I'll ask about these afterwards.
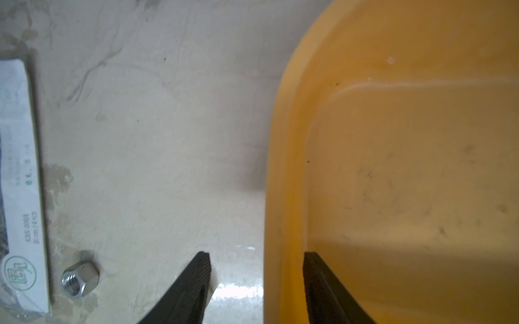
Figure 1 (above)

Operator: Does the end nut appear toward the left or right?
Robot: Left.
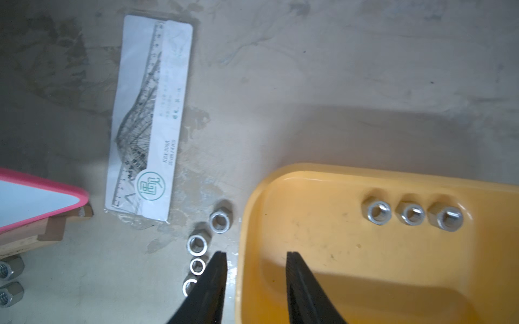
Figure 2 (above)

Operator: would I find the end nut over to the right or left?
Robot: Right.
